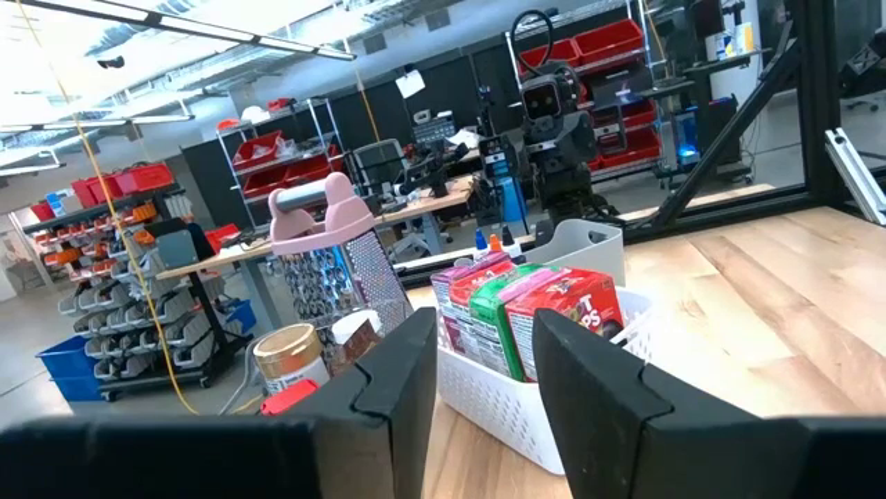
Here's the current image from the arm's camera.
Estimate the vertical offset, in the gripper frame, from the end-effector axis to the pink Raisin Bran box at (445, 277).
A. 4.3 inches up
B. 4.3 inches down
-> B
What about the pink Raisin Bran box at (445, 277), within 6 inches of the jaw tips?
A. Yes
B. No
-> B
